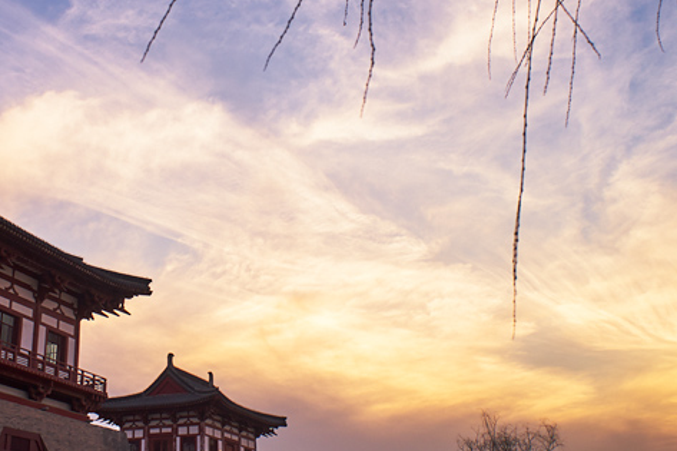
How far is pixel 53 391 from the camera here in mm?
19777

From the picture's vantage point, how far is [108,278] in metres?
21.9

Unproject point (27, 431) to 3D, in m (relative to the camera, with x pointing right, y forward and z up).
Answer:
(-9.40, 18.37, -6.25)

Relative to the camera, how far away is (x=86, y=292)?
21.7 meters

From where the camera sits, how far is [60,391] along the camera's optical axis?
20036 mm

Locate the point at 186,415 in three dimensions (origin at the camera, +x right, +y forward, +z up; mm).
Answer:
(-8387, 34586, -10420)

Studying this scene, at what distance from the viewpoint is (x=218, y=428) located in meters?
35.4

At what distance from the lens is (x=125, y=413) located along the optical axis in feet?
115

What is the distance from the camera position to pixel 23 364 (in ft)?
59.8

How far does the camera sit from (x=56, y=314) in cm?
2057

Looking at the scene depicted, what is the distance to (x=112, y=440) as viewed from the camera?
22907 millimetres

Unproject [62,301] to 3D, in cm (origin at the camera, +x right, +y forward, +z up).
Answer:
(-944, 2098, -260)

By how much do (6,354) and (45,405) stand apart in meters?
2.64
